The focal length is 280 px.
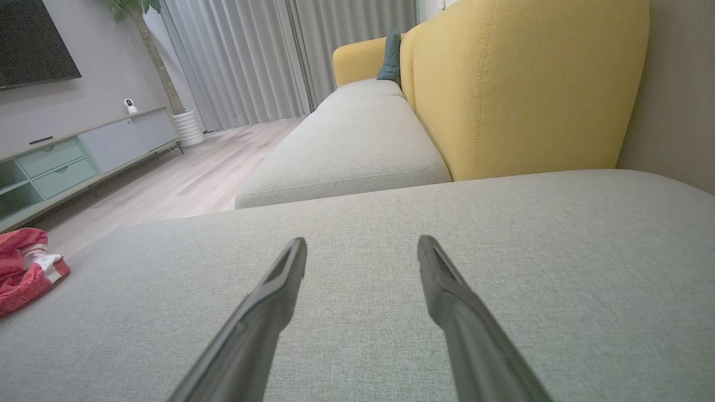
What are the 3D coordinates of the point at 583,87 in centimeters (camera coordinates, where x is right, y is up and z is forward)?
(38.9, 23.4, 45.8)

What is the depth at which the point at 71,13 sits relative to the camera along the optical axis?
7.003 ft

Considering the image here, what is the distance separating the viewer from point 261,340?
69 millimetres

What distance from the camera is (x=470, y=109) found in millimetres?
531

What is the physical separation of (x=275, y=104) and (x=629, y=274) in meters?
4.040

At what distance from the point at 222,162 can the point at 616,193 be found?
2.534 m

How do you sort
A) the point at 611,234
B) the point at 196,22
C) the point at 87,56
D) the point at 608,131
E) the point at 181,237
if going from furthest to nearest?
1. the point at 196,22
2. the point at 87,56
3. the point at 608,131
4. the point at 181,237
5. the point at 611,234

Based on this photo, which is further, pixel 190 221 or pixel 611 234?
pixel 190 221

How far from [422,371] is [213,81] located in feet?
14.326

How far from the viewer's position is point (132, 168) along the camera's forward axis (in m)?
2.744

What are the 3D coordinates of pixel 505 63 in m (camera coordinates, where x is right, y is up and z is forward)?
(0.251, 0.274, 0.460)

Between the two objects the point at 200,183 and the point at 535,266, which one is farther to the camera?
the point at 200,183

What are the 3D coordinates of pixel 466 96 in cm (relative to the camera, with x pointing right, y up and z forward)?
(21.1, 24.8, 53.2)

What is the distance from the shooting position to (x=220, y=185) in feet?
5.984

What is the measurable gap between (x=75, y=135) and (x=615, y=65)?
9.343 feet

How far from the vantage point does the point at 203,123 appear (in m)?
3.853

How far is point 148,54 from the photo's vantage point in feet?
9.504

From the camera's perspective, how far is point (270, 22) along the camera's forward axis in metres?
3.182

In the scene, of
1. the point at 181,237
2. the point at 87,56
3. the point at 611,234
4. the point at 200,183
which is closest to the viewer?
the point at 611,234

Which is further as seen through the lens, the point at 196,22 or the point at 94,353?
the point at 196,22

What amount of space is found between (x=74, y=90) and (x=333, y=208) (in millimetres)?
3112

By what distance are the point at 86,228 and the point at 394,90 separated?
2086 mm

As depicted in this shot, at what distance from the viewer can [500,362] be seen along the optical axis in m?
0.062
